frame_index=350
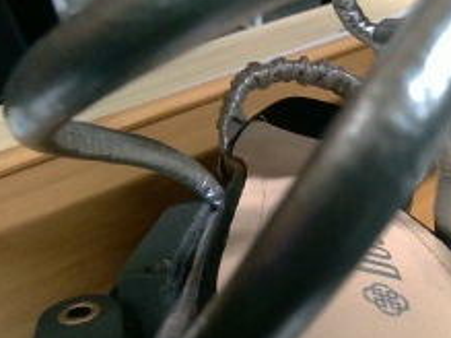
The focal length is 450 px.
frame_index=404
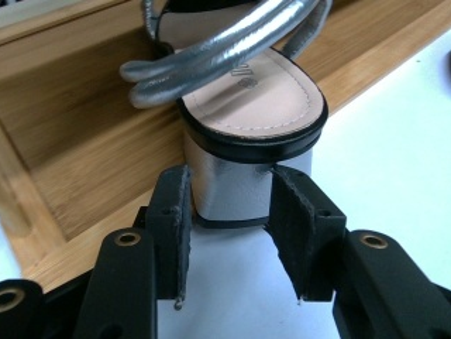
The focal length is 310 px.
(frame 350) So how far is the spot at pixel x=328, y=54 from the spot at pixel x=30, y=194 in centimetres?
23.0 centimeters or so.
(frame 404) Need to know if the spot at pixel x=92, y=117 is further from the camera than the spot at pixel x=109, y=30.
no
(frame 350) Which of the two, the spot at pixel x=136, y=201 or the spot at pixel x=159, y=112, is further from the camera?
I think the spot at pixel x=159, y=112.
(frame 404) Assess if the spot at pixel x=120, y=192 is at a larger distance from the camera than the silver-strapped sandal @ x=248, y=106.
yes
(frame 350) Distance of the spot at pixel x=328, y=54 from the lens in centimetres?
That's 34.8 centimeters.
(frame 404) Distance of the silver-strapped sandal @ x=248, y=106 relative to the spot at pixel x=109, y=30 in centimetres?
I get 19.1 centimeters.
